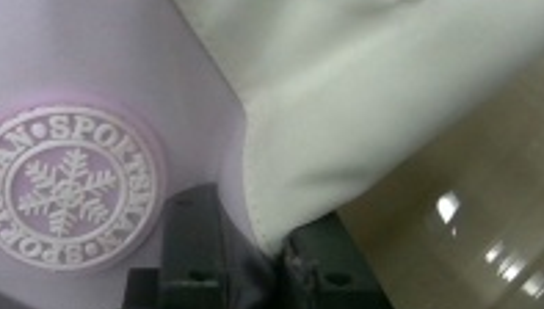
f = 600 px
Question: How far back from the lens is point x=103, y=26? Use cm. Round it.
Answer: 8 cm

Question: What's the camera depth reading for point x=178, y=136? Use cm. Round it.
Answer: 9 cm

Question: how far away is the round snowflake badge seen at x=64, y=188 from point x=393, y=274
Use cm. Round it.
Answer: 10 cm

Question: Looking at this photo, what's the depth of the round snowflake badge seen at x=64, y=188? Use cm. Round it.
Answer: 8 cm

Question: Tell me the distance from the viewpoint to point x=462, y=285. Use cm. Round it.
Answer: 16 cm

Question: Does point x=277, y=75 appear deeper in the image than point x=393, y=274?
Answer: no

